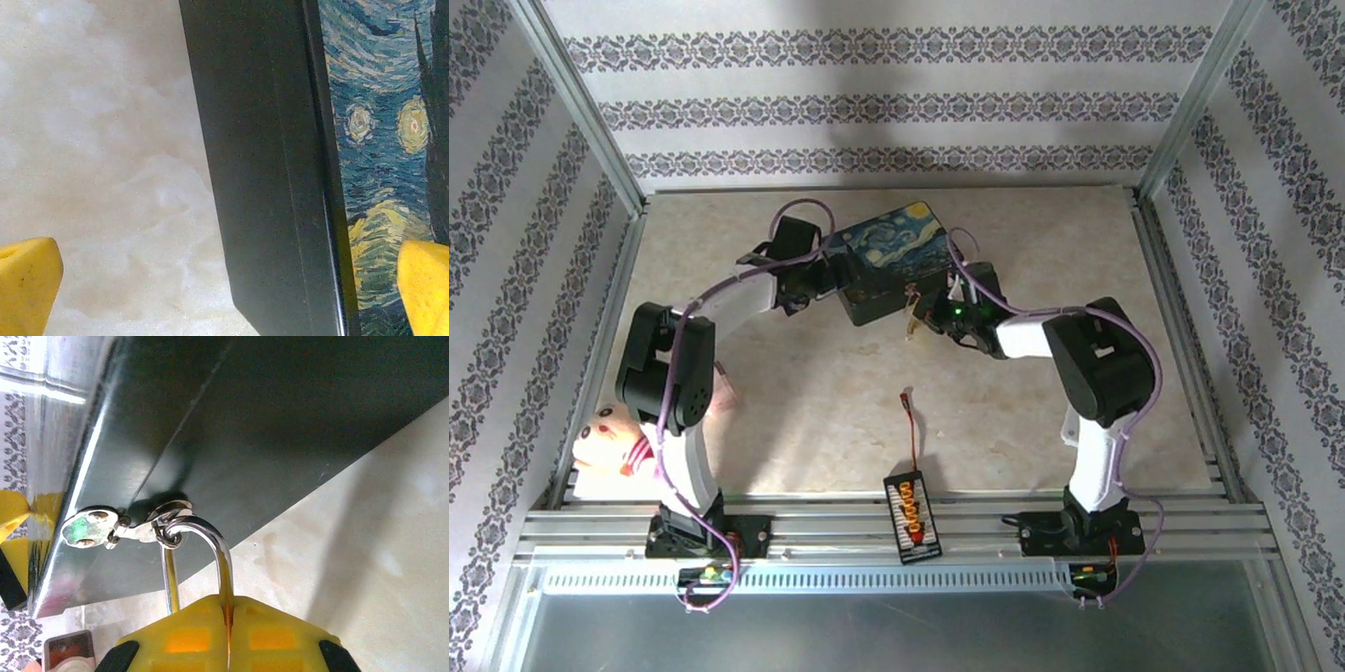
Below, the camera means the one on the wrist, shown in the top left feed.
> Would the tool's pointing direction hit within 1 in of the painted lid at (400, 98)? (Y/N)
N
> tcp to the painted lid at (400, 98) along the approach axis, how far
0.016 m
